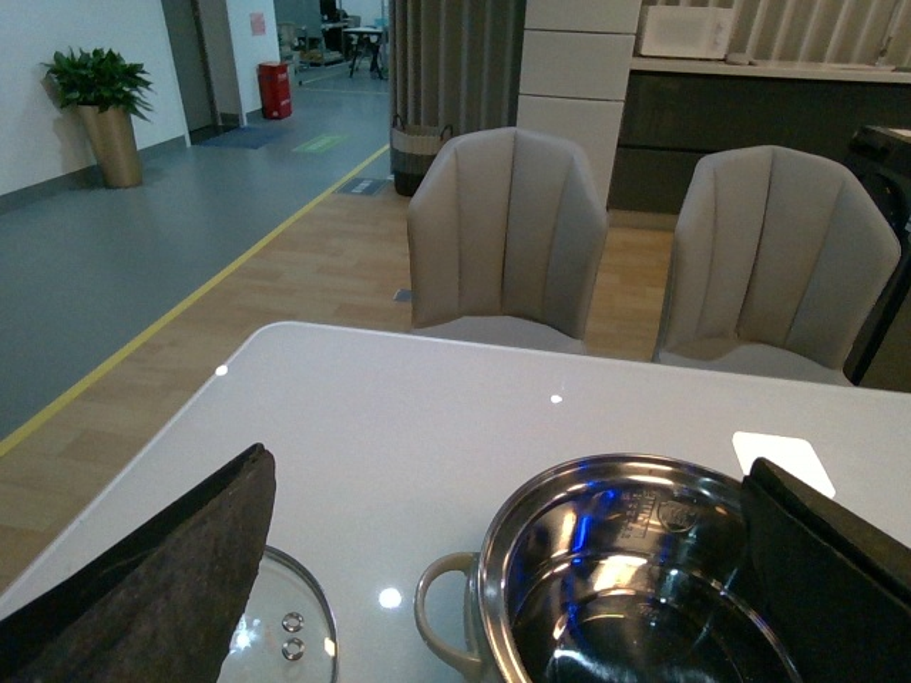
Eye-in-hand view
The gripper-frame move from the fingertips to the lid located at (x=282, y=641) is 14.0cm to the left, 34.1cm down and 18.7cm forward.
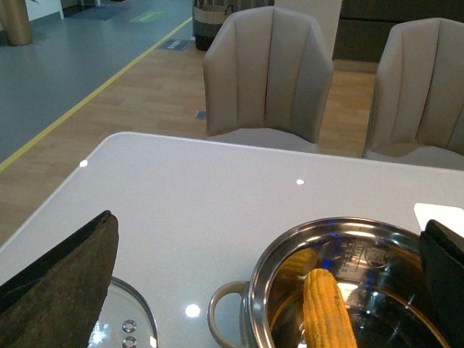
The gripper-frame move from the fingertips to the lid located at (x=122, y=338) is 14.0cm to the left, 34.0cm down and 18.6cm forward.
